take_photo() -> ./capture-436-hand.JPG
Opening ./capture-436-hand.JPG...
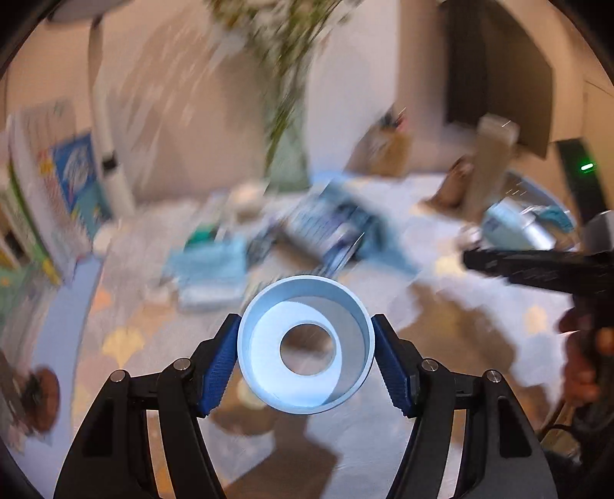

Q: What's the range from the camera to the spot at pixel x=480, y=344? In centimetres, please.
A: 17.1
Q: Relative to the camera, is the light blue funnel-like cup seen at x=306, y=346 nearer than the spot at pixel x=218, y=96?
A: yes
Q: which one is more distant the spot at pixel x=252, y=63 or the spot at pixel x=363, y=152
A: spot at pixel x=363, y=152
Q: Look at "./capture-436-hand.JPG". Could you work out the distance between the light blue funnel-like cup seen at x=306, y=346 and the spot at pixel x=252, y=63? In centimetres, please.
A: 45.3
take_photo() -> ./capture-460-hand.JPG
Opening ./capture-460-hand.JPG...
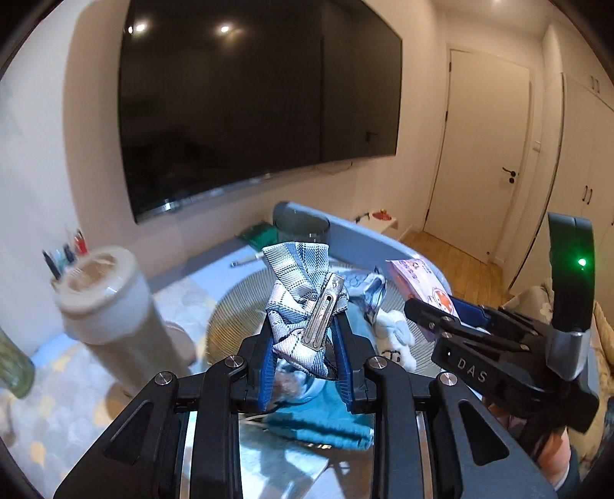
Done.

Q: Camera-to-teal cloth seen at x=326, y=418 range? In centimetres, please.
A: 15.3
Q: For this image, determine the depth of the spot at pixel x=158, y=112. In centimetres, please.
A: 21.5
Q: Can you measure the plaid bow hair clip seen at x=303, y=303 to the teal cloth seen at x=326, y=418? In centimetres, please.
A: 11.2
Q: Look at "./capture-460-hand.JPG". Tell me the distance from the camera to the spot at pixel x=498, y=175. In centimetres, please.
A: 179.0
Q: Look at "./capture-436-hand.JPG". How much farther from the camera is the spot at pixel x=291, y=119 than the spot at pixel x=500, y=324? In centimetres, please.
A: 17.4
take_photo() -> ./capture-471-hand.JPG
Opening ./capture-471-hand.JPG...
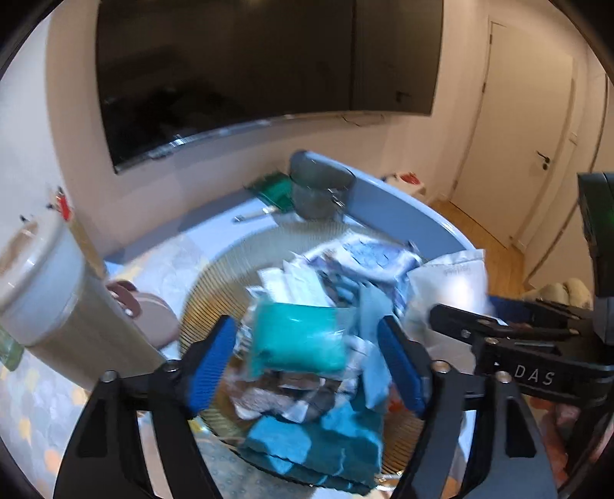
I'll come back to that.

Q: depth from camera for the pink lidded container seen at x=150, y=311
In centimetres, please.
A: 18.4
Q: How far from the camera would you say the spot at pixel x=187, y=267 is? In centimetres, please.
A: 29.6
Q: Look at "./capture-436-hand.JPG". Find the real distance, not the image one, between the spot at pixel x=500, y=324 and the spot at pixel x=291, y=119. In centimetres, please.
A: 42.9
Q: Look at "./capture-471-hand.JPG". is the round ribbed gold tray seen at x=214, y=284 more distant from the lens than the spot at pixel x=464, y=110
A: no
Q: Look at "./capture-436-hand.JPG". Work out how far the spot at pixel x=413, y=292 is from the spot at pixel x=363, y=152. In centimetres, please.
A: 39.5
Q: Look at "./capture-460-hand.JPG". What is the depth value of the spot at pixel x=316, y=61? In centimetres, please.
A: 37.1
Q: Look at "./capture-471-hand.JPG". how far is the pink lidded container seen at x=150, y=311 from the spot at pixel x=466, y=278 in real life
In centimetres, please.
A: 28.1
